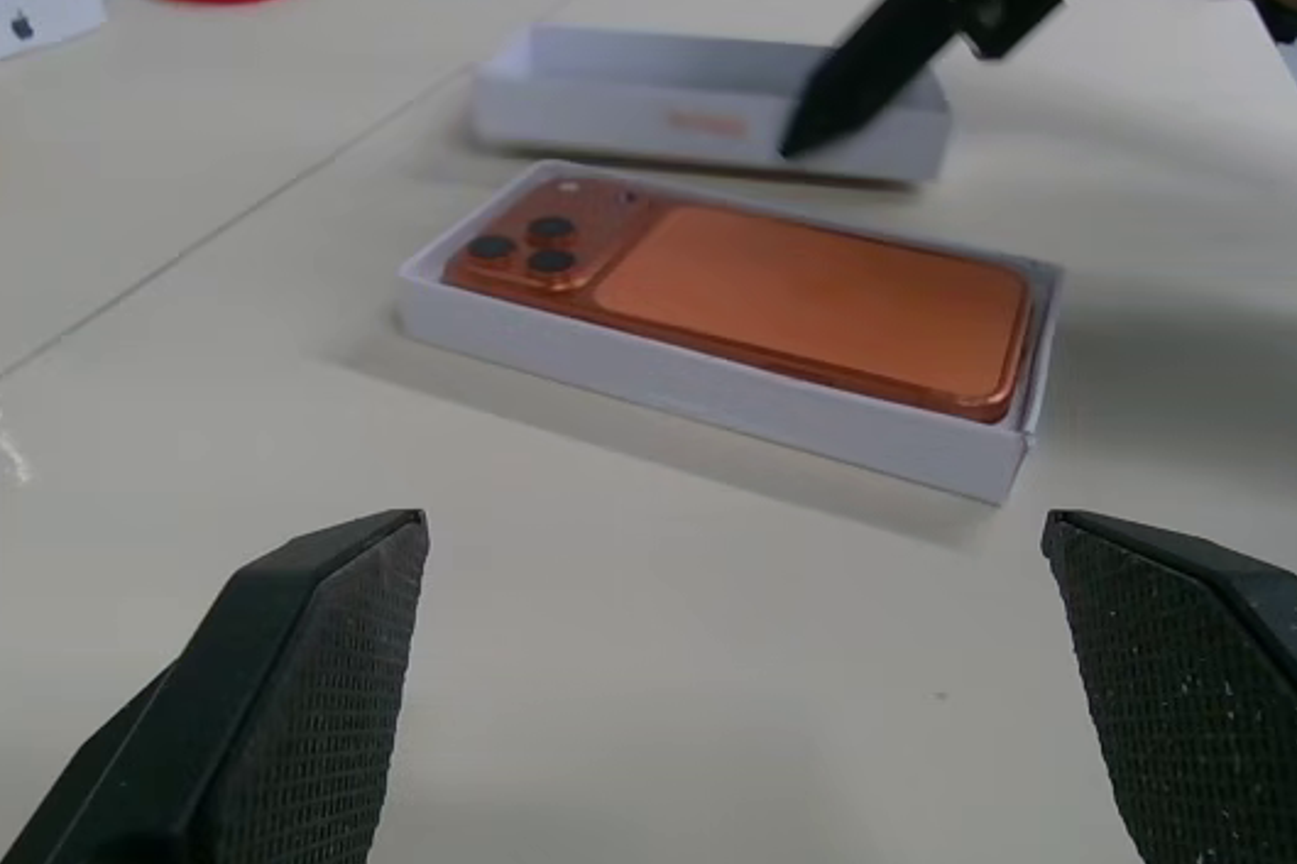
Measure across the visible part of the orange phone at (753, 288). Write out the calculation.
True span ≈ 15.6 cm
Edges: (480, 225), (1024, 351)
Span in pixels = √((1024 - 480)² + (351 - 225)²) = 558 px
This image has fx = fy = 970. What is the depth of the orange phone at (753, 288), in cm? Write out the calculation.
Distance = focal length × true span / span in pixels = 970 × 15.6 / 558 = 27.1 cm
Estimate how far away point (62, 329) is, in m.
0.27
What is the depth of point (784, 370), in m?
0.24
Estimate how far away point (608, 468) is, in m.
0.23
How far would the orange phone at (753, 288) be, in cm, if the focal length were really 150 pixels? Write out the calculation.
Distance = focal length × true span / span in pixels = 150 × 15.6 / 558 = 4.2 cm
